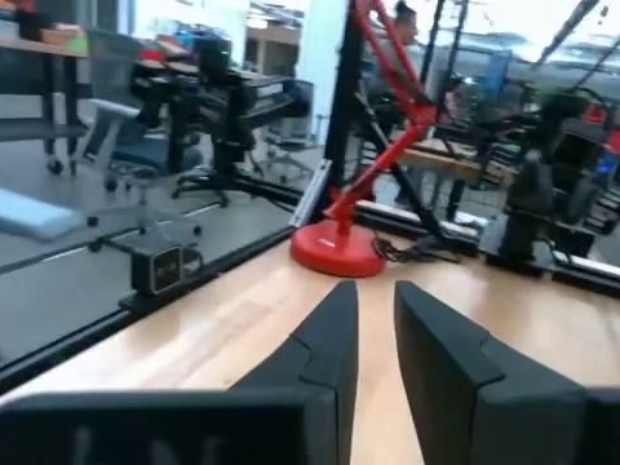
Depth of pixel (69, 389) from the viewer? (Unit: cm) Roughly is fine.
32 centimeters
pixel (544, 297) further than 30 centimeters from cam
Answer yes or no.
yes
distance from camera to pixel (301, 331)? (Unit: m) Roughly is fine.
0.07 meters
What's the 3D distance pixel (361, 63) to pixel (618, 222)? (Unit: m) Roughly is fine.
0.49 meters
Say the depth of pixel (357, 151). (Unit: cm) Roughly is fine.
83 centimeters
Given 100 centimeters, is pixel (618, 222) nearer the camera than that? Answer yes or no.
yes
